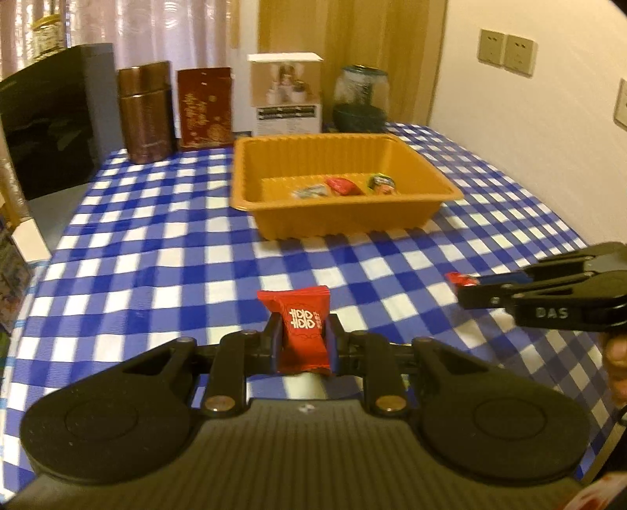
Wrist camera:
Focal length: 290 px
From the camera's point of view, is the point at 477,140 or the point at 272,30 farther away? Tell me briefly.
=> The point at 477,140 is further.
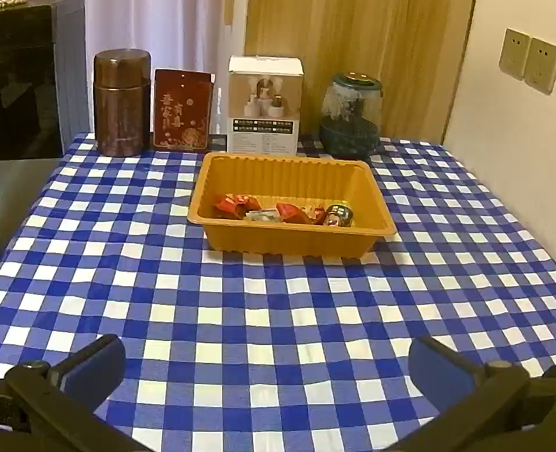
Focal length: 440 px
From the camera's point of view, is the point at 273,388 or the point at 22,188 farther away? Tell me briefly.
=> The point at 22,188 is further.
